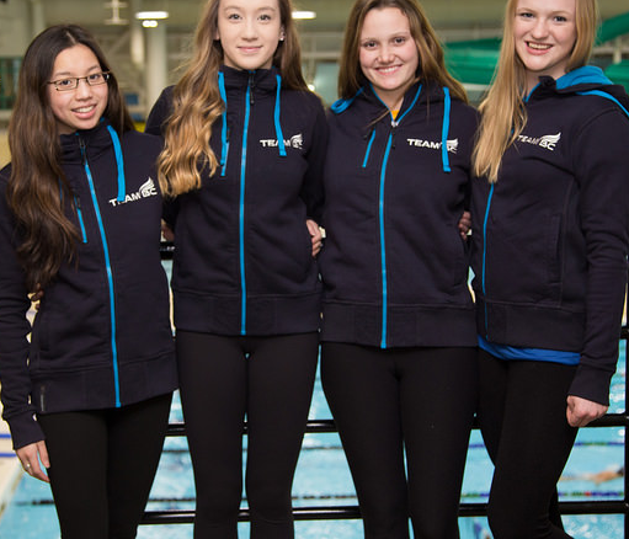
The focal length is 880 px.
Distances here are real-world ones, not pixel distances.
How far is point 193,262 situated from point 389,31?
0.64 m

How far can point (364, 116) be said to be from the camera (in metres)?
1.91

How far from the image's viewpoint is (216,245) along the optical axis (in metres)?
1.82

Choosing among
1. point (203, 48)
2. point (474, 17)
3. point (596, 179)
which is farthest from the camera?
point (474, 17)

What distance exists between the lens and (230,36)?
72.8 inches

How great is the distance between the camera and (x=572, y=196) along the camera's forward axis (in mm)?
1668

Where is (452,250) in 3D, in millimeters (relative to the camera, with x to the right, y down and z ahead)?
(285, -40, 1807)

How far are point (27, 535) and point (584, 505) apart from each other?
4.51 metres

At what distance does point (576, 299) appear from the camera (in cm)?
167

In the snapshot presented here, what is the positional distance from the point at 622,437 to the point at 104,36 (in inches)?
656

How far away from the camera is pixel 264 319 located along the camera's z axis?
1.82 m

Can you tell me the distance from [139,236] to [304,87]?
501mm

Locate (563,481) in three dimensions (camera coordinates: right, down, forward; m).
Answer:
(2.07, 1.77, 7.29)

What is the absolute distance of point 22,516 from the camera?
5.79 m

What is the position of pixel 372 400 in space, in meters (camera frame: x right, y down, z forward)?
(0.12, 0.27, 1.81)

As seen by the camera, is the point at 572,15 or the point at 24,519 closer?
the point at 572,15

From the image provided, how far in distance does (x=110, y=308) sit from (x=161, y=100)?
486mm

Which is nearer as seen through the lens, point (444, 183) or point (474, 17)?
point (444, 183)

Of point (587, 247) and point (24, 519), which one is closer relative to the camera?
point (587, 247)

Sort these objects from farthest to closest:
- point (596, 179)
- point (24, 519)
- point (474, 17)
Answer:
point (474, 17) > point (24, 519) > point (596, 179)

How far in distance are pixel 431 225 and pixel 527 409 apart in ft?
1.36

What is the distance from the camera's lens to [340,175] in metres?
1.85

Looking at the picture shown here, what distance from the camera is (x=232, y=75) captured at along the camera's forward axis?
73.7 inches
